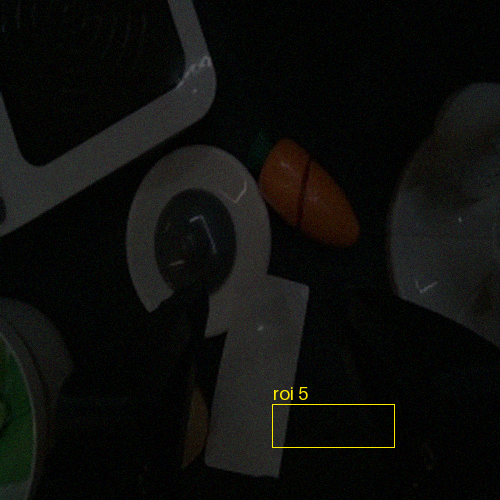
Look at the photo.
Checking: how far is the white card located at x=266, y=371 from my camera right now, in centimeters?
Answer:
Maybe 21.7 centimetres.
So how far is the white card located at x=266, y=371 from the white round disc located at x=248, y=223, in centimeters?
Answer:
I get 7.9 centimetres.
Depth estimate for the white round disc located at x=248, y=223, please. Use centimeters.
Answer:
Roughly 21.4 centimetres from the viewpoint.
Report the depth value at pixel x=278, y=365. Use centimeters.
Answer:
Depth: 21.6 centimetres.
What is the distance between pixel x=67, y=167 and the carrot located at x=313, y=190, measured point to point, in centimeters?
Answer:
roughly 15.9 centimetres
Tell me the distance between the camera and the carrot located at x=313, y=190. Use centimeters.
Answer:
Looks like 19.9 centimetres.
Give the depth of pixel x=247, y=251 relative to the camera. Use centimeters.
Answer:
About 21.7 centimetres.
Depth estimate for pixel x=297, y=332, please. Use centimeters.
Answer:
21.7 centimetres, roughly.
